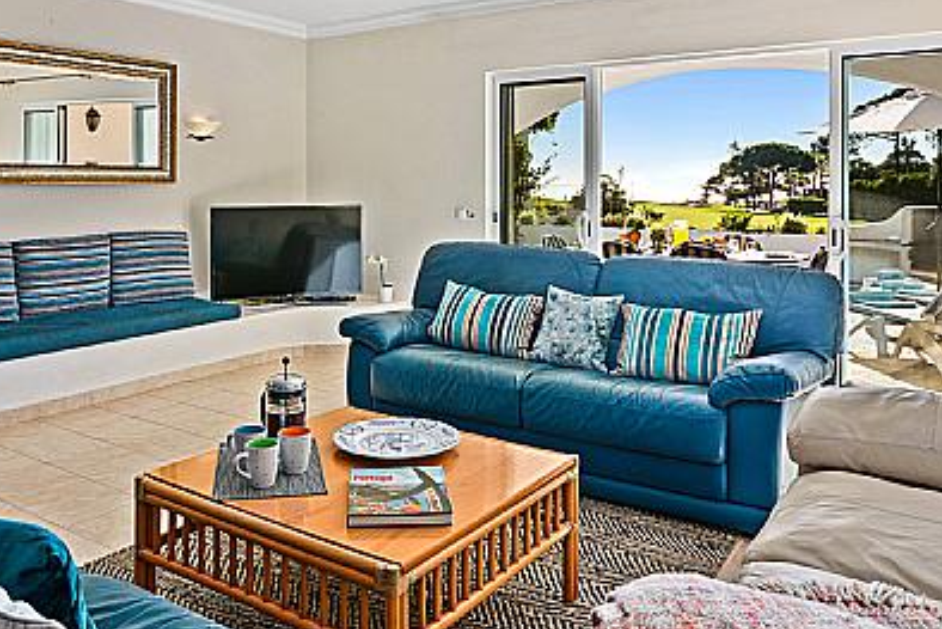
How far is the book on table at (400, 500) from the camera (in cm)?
243.2
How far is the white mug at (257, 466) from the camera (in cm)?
255.3
